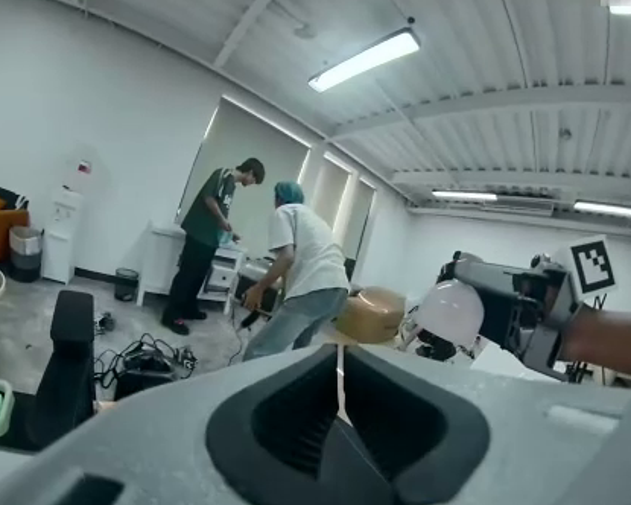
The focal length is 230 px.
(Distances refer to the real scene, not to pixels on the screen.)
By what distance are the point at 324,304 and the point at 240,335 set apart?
1.520m

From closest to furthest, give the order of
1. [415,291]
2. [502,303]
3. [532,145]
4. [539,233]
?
[502,303]
[532,145]
[539,233]
[415,291]

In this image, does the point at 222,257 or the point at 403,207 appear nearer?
the point at 222,257

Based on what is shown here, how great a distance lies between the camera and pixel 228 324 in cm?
240.8

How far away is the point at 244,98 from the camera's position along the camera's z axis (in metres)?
2.673

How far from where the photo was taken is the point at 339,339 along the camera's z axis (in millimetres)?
2833

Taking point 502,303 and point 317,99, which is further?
point 317,99

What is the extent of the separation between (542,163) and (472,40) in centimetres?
216.4

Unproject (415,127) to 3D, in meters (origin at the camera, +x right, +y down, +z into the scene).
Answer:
(1.184, -1.501, 2.340)

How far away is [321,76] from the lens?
1.791m

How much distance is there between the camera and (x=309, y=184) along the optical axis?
3559mm

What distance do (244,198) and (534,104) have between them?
344.3 centimetres

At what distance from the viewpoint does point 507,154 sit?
229.7 centimetres

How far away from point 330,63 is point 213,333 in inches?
117.52

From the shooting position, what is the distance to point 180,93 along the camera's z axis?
2186 mm

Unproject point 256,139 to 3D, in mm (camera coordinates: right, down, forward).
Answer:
(-856, -1568, 2965)

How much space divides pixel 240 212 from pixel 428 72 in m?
2.783

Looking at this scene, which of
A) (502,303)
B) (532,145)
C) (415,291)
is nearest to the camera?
(502,303)

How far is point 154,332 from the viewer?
1.756 m

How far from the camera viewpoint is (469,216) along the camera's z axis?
3.841 m

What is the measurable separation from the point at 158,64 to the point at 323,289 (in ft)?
10.171

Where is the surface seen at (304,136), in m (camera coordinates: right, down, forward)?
(-0.195, -1.838, 3.371)

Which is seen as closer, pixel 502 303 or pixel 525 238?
pixel 502 303
